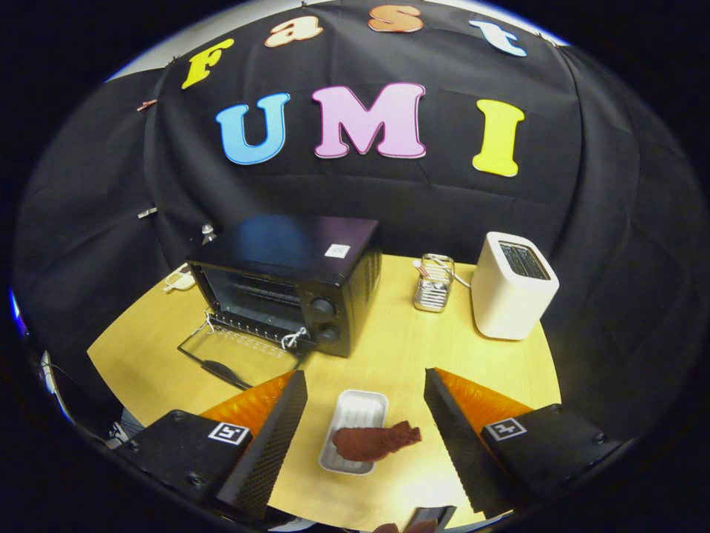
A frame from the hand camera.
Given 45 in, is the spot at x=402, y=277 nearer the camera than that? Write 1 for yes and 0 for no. 1
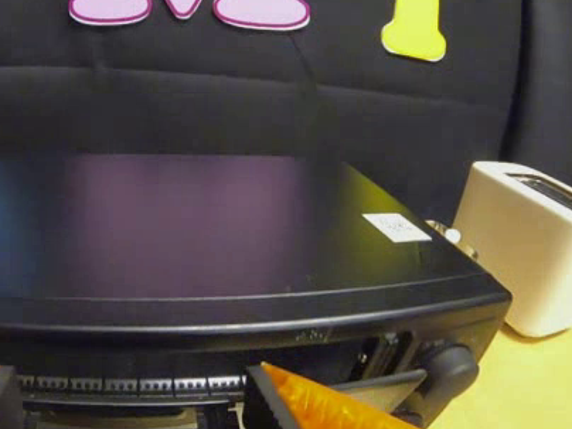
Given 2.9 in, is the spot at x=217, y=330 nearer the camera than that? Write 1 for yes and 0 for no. 0
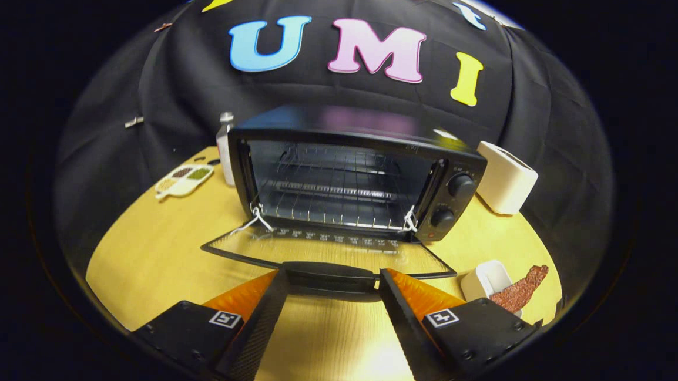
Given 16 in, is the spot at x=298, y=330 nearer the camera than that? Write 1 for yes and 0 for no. 1
